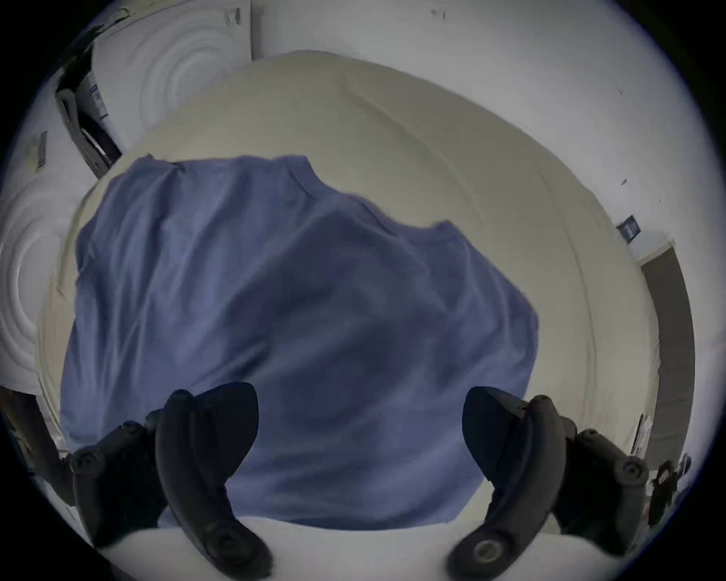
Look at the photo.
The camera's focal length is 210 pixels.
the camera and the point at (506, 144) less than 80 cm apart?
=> yes
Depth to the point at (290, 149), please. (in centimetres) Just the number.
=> 20
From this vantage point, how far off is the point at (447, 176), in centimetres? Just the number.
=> 22
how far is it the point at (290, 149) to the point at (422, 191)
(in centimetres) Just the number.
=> 15
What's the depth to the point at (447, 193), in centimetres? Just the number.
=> 21
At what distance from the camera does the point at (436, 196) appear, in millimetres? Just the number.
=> 207
